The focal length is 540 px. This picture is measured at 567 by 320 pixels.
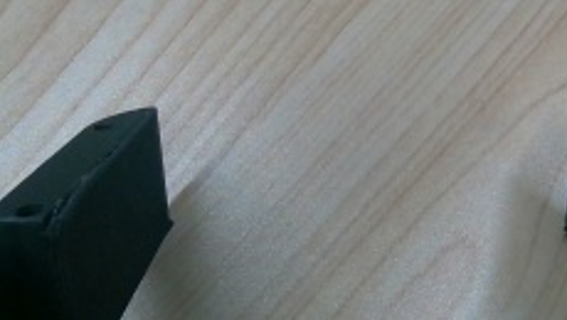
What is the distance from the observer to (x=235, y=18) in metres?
0.124

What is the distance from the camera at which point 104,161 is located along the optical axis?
7.4 cm

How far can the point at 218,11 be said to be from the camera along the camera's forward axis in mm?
125

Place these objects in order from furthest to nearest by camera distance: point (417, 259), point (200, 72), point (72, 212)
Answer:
point (200, 72)
point (417, 259)
point (72, 212)

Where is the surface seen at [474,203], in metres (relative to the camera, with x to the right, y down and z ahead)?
(0.037, 0.008, 0.102)

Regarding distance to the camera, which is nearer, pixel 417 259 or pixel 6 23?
pixel 417 259

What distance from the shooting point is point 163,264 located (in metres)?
0.102

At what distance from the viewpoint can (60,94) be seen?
4.70 inches

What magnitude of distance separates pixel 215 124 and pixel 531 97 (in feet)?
0.221

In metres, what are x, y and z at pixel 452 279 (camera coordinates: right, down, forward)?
(0.031, 0.022, 0.096)

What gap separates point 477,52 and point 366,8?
0.027 m

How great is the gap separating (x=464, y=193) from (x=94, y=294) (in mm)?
68

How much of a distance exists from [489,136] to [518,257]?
2.5 cm

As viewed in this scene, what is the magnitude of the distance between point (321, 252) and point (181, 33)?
6.0 centimetres

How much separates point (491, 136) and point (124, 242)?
7.3 cm

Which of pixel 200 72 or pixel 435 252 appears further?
pixel 200 72

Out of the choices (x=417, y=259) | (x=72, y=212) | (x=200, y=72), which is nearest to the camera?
(x=72, y=212)

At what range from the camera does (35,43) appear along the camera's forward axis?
0.411 ft

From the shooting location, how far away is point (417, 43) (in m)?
0.118

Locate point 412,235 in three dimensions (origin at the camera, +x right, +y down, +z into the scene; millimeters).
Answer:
(25, 14, 100)

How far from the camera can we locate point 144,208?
85mm

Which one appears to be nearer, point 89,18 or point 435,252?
point 435,252

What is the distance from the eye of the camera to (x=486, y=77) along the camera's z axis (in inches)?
4.45
